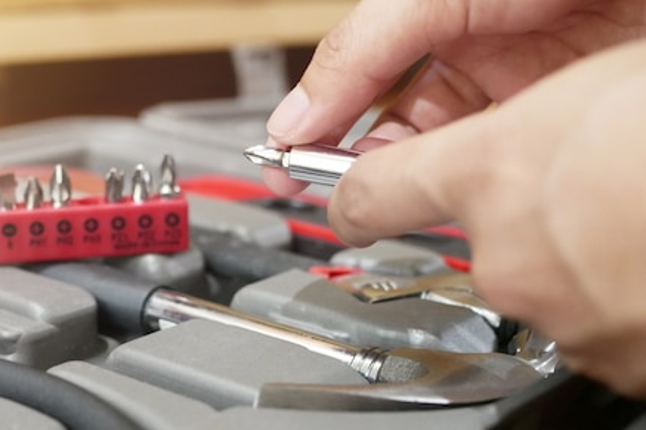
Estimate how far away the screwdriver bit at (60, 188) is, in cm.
61.0
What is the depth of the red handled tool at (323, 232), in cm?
69.9
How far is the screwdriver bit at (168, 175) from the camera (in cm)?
62.0
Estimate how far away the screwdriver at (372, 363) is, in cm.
50.4
